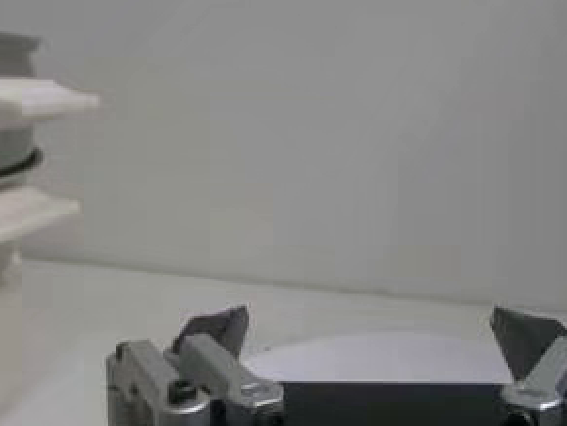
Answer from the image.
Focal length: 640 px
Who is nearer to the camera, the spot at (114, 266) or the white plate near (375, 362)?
The white plate near (375, 362).
